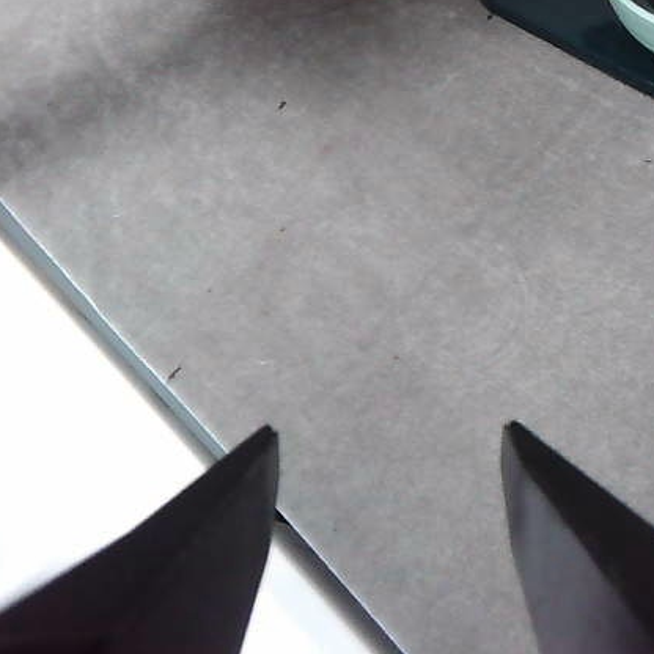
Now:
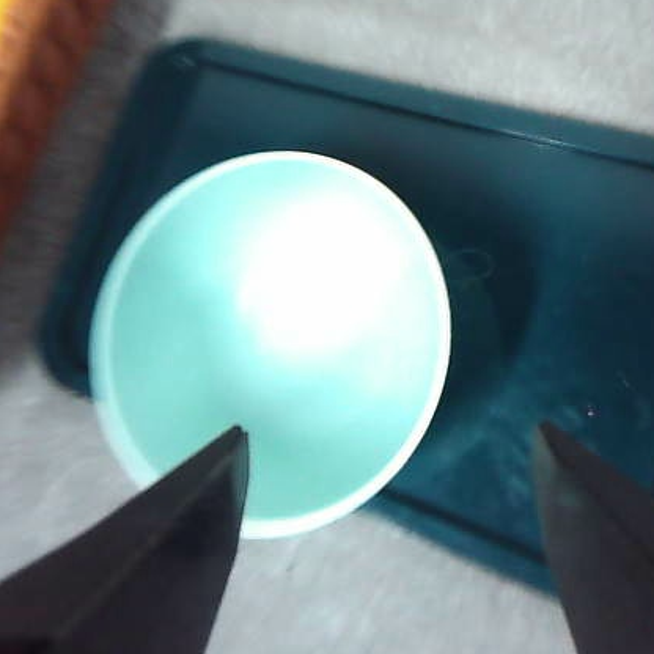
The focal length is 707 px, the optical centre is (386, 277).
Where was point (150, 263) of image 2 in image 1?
out of view
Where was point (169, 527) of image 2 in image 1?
on the gripper
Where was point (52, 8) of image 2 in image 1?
out of view
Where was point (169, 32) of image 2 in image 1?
out of view
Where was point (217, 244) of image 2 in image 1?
out of view
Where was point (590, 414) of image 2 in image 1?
out of view
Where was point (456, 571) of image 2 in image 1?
out of view
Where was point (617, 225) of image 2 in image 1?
out of view
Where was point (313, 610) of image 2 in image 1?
out of view
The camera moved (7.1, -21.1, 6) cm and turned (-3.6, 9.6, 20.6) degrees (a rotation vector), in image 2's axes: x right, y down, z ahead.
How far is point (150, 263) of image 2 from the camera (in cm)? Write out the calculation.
In image 1: out of view, so can't triangulate
Estimated depth ~ 25.3 cm
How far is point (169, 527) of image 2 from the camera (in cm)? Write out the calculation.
In image 1: it moves with the camera, so can't triangulate
Estimated depth ~ 8.8 cm
